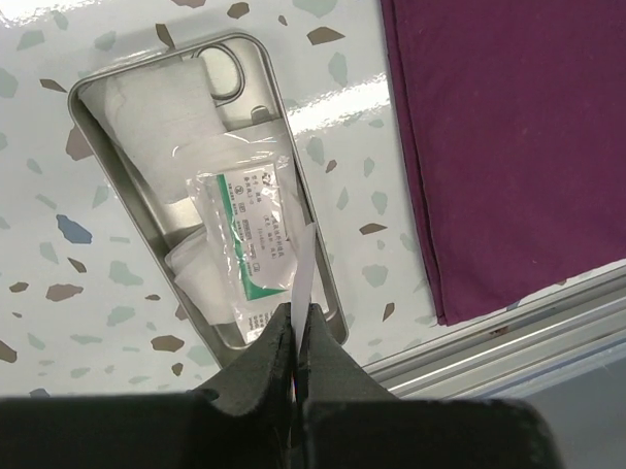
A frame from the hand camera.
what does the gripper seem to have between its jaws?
something thin and white
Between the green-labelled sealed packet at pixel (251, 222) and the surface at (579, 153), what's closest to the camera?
the green-labelled sealed packet at pixel (251, 222)
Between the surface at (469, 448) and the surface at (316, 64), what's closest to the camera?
the surface at (469, 448)
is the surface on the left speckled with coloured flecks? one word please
yes
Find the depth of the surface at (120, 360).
around 278 millimetres
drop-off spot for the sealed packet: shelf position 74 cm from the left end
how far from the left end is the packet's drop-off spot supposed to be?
74 cm
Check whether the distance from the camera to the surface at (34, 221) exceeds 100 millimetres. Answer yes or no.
yes
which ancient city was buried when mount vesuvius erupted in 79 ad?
pompeii was buried by the eruption, along with nearby herculaneum.
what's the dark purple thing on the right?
it looks like a folded piece of cloth.
